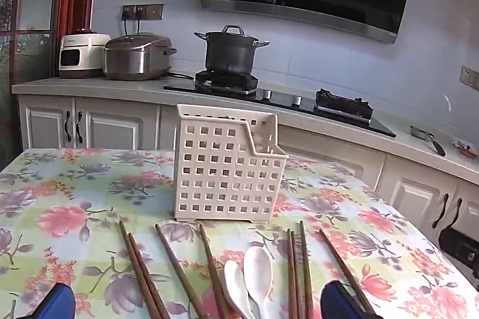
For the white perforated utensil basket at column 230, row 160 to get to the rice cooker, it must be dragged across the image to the left.
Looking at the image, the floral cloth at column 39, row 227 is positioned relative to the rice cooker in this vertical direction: down.
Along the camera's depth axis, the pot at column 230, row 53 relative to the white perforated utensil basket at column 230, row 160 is farther.
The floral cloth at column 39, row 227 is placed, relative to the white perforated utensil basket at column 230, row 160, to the left in this shot.
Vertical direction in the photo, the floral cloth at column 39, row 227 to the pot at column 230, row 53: up.
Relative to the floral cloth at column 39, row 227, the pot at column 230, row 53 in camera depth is farther.
